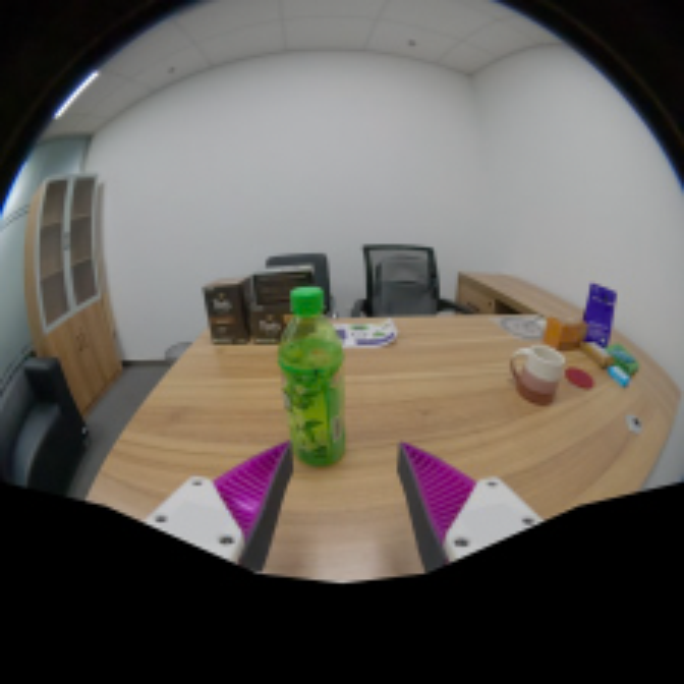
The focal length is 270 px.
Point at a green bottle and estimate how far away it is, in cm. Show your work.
Position in the image: (312, 380)
Edges: (282, 377), (340, 377)
Span in pixels = 340 - 282 = 58 px
Actual span: about 5.5 cm
Distance from the camera = focal length * actual span / span in pixels = 270 * 5.5 / 58 = 25.6 cm
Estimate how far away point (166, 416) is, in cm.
35.6
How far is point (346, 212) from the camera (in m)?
1.579
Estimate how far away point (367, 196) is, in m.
1.545
